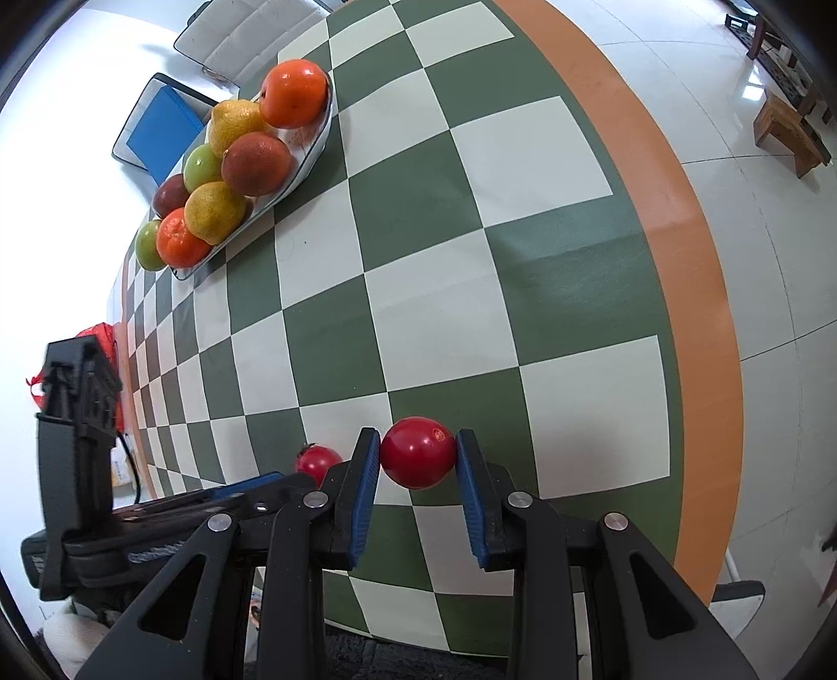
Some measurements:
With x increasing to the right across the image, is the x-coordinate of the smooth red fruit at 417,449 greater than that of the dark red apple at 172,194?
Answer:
yes
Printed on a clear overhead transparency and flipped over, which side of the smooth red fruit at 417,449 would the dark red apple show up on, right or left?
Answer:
right
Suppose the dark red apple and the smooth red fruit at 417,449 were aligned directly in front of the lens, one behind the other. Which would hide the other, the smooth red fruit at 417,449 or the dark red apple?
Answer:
the smooth red fruit
